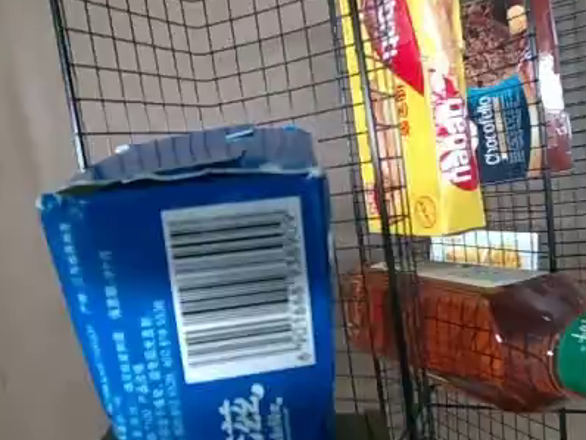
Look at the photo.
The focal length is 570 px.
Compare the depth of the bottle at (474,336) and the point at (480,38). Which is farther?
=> the point at (480,38)
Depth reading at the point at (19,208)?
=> 0.87 m
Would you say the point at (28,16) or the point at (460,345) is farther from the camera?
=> the point at (28,16)
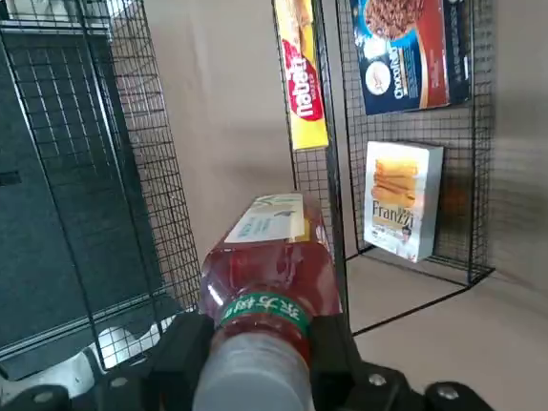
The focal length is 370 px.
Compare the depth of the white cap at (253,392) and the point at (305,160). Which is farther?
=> the point at (305,160)
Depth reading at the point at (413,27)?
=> 0.41 m
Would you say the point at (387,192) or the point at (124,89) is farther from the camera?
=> the point at (124,89)
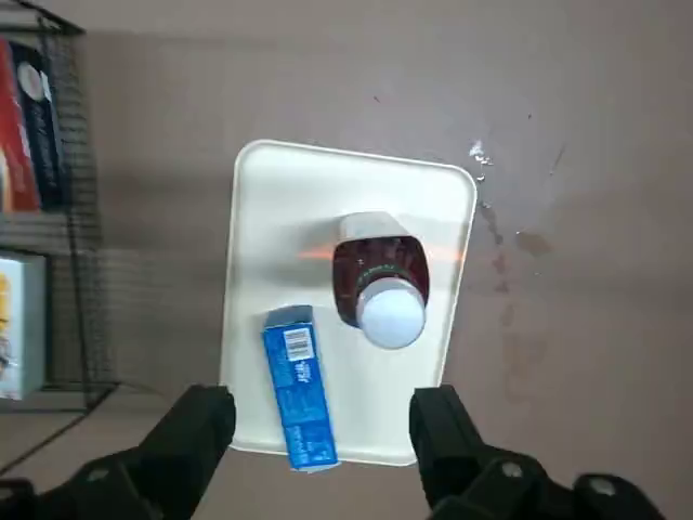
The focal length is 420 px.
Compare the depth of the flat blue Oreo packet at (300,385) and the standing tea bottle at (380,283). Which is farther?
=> the flat blue Oreo packet
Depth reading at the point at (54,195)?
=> 0.42 m
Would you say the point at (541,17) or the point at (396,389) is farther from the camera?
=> the point at (396,389)
